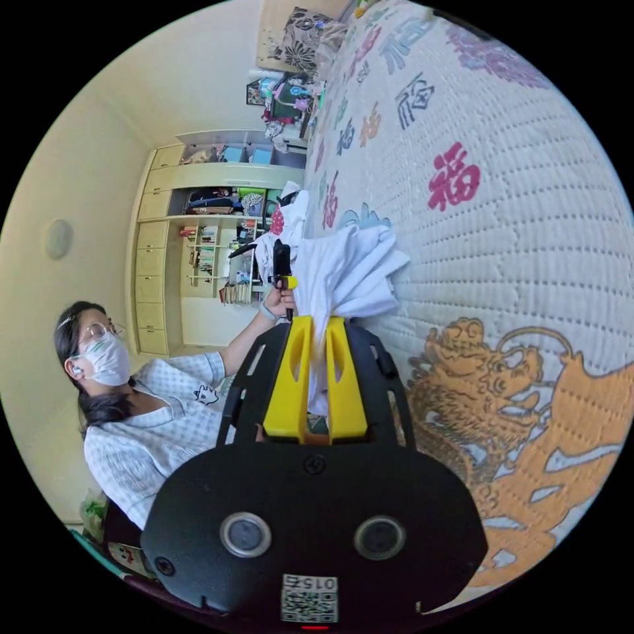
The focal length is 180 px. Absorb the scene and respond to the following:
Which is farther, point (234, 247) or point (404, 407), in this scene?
point (234, 247)

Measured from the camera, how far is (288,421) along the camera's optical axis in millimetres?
61

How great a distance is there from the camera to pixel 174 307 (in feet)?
7.002

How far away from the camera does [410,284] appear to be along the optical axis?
0.348ft

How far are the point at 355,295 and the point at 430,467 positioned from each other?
0.347 ft

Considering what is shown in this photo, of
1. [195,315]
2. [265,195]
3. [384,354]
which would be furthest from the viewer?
[195,315]

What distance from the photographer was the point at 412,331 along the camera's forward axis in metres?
0.104

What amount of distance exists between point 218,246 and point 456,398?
2.680 m

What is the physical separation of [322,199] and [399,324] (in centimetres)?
33.4

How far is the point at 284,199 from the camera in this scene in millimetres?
1014

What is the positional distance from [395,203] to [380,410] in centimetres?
13.7

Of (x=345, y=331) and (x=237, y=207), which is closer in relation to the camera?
(x=345, y=331)

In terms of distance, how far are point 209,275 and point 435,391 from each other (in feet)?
8.898

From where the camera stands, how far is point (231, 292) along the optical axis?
2.061m

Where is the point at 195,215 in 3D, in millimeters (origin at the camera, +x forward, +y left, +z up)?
(1676, 1410, 1245)

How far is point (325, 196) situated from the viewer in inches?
11.85

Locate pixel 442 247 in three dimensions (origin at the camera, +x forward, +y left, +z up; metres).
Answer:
(0.079, -0.066, 0.039)

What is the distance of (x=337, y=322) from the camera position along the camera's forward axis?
115mm

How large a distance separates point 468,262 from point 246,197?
2.373 meters

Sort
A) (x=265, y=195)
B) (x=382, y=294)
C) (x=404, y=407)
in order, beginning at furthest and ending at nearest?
(x=265, y=195), (x=382, y=294), (x=404, y=407)

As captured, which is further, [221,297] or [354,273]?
[221,297]

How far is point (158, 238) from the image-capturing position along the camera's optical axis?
64.56 inches

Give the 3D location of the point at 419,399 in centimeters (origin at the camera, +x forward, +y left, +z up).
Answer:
(9.2, -6.0, -4.5)
